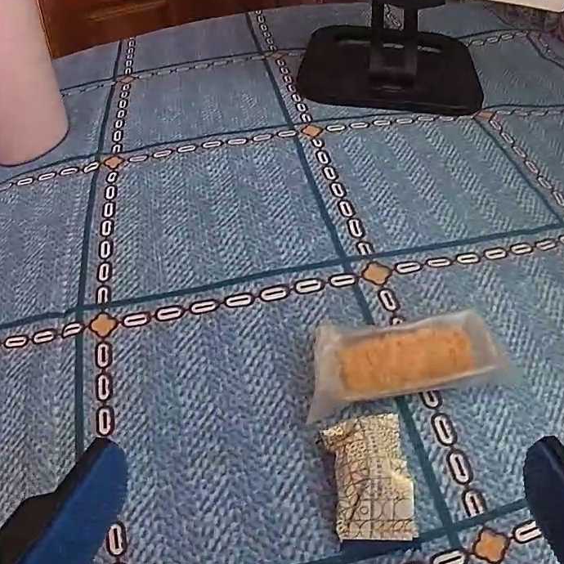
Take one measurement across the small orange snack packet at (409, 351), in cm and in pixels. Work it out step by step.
Physical span ≈ 6.9 cm
Opposite edges: (315, 373), (490, 333)
Apparent span = √((490 - 315)² + (373 - 333)²) = 180 px
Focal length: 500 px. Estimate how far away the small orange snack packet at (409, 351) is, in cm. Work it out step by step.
Depth = focal length × physical span / apparent span = 500 × 6.9 / 180 = 19.2 cm
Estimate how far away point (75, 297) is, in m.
0.220
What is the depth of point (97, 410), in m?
0.185
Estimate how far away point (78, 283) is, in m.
0.225
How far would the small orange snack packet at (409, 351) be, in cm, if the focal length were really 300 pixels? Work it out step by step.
Depth = focal length × physical span / apparent span = 300 × 6.9 / 180 = 11.5 cm
